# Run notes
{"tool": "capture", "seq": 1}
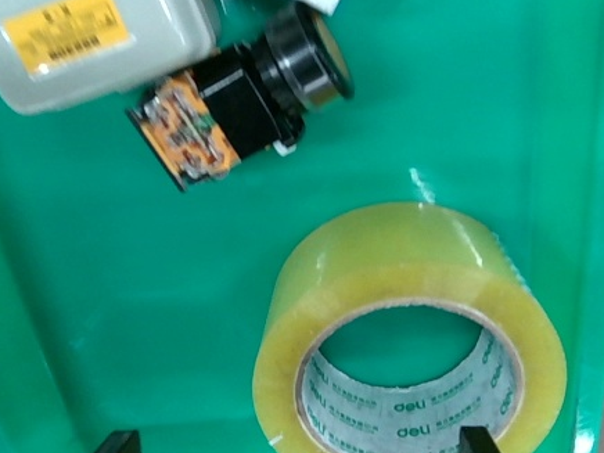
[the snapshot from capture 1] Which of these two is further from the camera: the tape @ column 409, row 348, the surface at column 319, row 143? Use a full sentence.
Ranking the tape @ column 409, row 348 and the surface at column 319, row 143 by depth, the farther comes out as the tape @ column 409, row 348.

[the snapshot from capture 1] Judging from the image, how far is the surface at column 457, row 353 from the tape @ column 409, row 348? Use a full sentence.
A string stretched from the surface at column 457, row 353 to the tape @ column 409, row 348 would measure 2cm.

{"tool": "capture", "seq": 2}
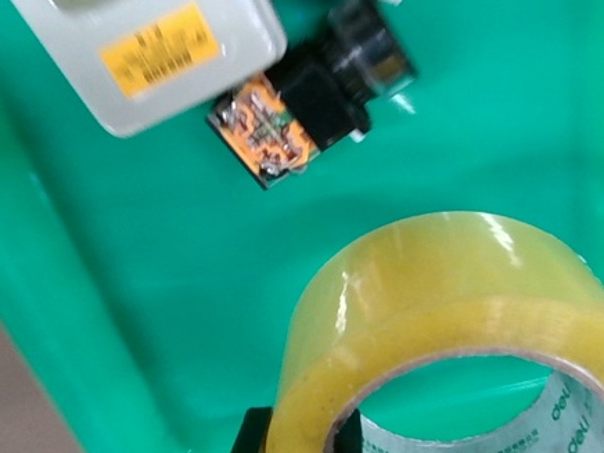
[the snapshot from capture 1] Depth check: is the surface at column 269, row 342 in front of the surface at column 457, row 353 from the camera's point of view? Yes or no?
yes

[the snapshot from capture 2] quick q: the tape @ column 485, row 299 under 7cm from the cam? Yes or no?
no

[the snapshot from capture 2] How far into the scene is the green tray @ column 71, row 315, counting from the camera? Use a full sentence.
Looking through the camera, the green tray @ column 71, row 315 is about 23cm away.

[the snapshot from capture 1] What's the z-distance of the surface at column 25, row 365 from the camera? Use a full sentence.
The distance from the camera to the surface at column 25, row 365 is 24cm.

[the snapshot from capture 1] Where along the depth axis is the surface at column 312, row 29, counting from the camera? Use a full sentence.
Along the camera's viewing axis, the surface at column 312, row 29 is 16cm out.

